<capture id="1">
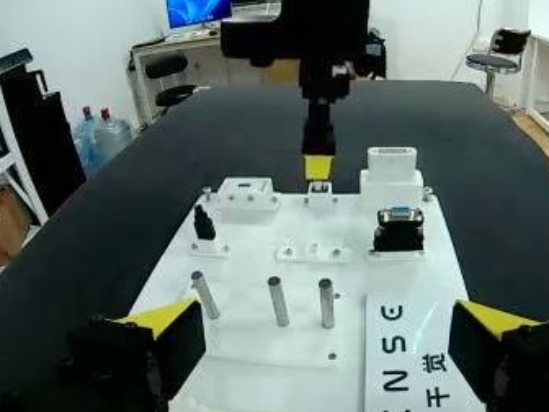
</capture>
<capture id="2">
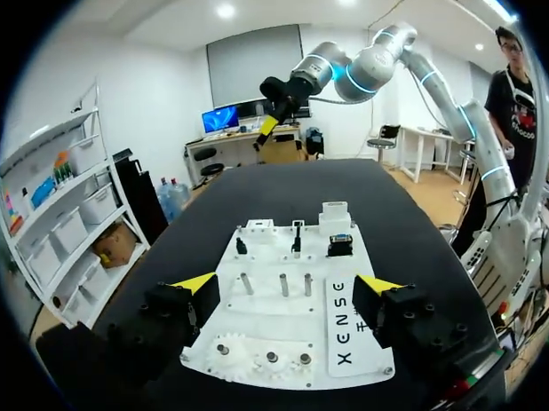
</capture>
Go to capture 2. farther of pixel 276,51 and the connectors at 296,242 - pixel 276,51
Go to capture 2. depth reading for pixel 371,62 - 268 millimeters
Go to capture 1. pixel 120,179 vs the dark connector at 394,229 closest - the dark connector at 394,229
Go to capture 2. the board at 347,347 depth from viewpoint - 148 millimeters
